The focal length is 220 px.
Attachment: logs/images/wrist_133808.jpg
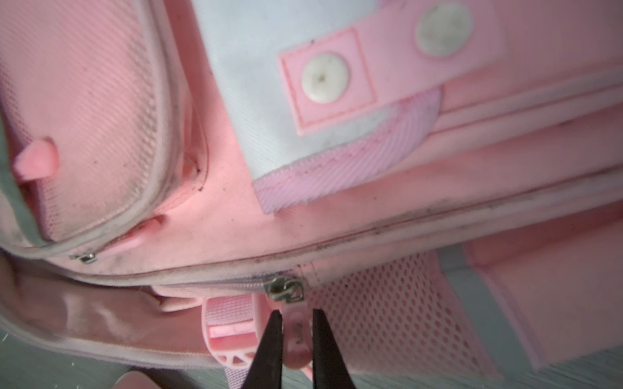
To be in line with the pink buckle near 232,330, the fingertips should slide 2.8 cm to the left.
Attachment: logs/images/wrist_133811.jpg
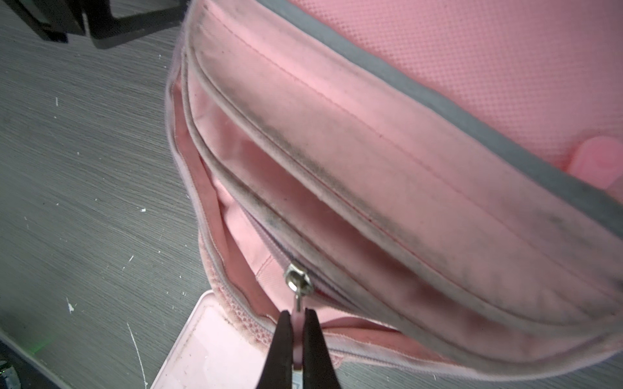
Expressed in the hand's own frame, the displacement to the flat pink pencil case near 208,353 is 8.0 cm to the left, 12.1 cm down and 5.5 cm forward.
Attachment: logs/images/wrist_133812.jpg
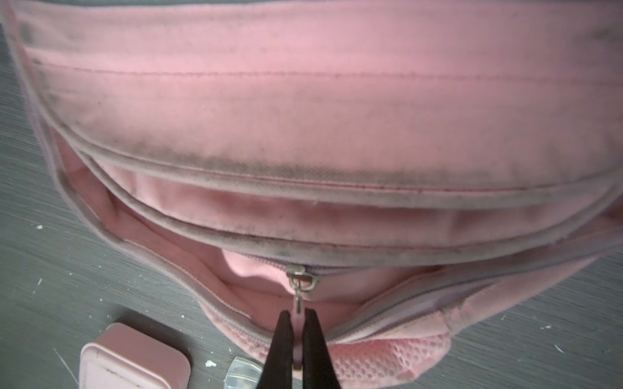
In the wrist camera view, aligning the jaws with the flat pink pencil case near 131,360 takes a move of 13.6 cm to the left and 10.5 cm down.
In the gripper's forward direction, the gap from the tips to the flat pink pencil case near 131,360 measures 4.2 cm.
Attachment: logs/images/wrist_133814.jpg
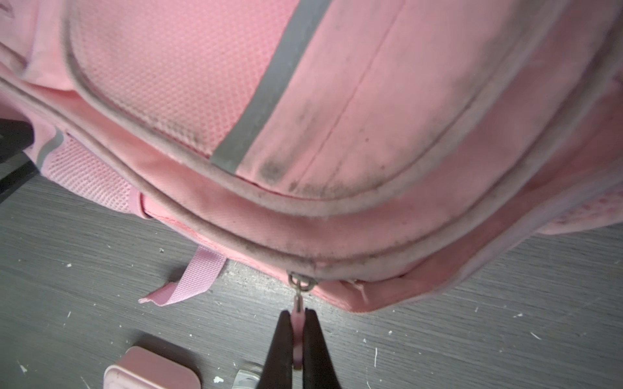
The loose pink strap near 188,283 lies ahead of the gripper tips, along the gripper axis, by 7.3 cm.
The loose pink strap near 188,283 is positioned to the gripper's left.
